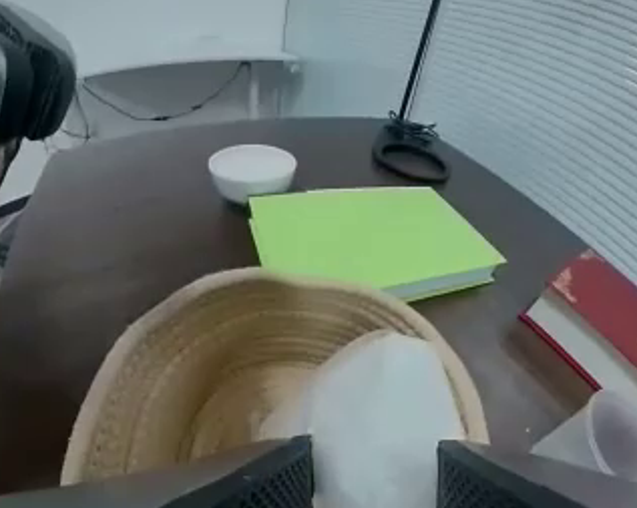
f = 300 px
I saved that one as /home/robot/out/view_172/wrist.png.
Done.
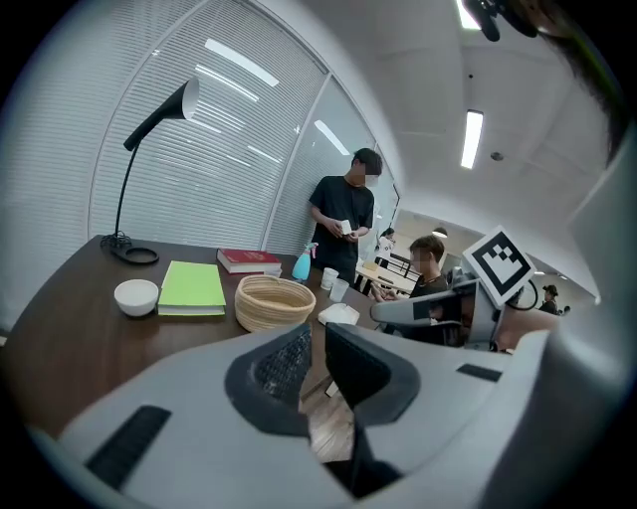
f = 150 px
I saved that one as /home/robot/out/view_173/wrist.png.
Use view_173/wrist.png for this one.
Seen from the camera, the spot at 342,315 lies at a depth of 0.434 m.
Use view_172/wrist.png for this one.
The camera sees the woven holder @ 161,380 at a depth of 0.136 m.
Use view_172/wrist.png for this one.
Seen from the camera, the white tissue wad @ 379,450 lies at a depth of 0.099 m.
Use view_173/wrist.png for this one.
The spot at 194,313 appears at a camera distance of 0.274 m.
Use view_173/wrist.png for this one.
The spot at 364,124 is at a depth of 1.418 m.
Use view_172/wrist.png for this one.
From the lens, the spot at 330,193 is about 0.347 m away.
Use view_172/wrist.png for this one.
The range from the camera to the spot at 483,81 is 0.631 m.
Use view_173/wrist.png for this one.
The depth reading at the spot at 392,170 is 2.452 m.
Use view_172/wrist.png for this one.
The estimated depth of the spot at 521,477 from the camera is 0.056 m.
